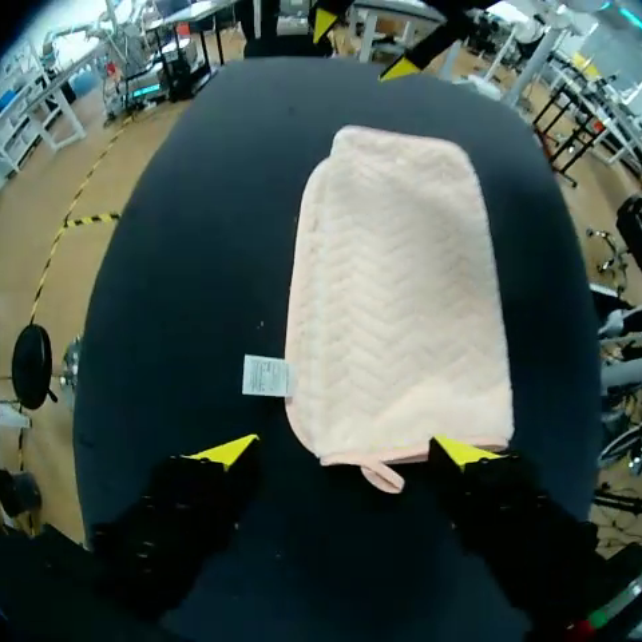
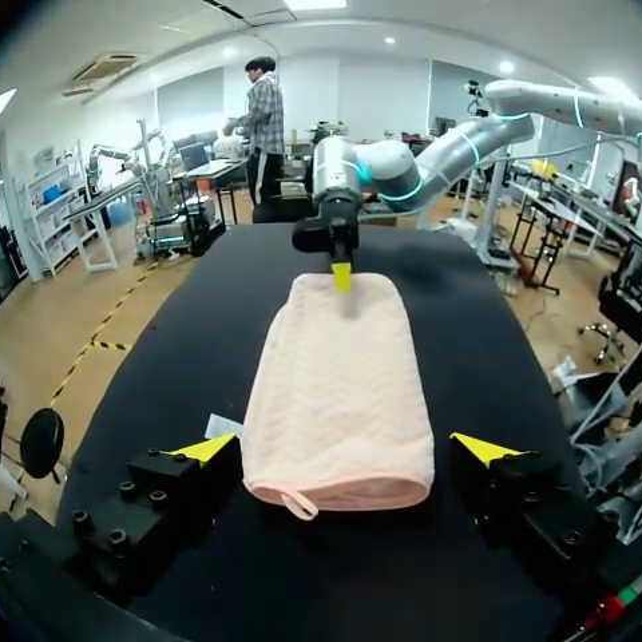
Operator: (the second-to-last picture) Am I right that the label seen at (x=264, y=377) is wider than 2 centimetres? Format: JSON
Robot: {"value": true}
